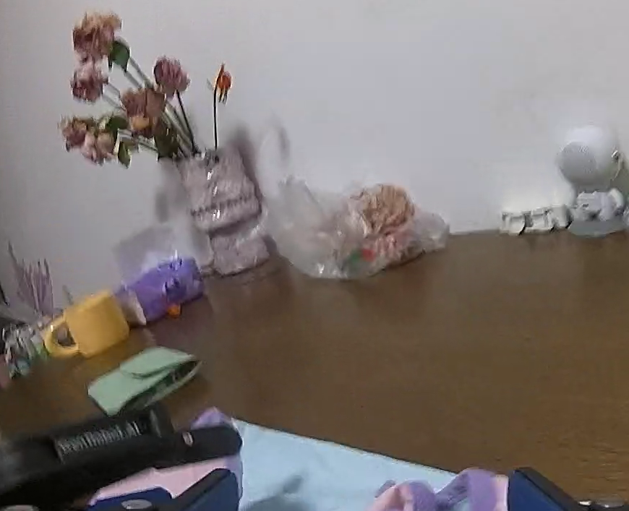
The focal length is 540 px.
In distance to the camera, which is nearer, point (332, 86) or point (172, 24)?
point (332, 86)

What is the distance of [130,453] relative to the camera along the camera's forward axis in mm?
203

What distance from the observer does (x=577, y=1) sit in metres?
0.57

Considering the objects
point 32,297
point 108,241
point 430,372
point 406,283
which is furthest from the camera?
point 32,297

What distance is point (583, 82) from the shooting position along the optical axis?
0.61 metres

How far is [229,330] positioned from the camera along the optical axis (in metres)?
0.67

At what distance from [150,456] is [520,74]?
65.2cm

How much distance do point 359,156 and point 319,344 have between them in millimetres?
447

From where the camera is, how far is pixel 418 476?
267 millimetres

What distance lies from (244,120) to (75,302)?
4.422 feet

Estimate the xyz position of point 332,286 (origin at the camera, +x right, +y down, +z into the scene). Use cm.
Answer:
(2.4, 4.0, 70.5)

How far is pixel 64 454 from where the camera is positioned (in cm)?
18.5

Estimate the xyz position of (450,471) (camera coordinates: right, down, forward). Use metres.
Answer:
(0.073, 0.116, 0.270)

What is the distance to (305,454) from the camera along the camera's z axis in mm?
324

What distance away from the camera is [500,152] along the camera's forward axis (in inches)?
28.22

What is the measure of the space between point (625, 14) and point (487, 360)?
1.577 ft

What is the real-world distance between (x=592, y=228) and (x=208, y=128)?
2.498 feet

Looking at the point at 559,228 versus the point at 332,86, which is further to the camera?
the point at 332,86

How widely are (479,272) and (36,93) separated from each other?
5.584 ft

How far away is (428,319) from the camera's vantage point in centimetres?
49.4

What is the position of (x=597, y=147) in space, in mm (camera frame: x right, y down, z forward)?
(322, -137, 563)

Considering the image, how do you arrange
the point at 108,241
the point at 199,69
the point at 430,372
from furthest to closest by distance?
the point at 108,241 > the point at 199,69 > the point at 430,372
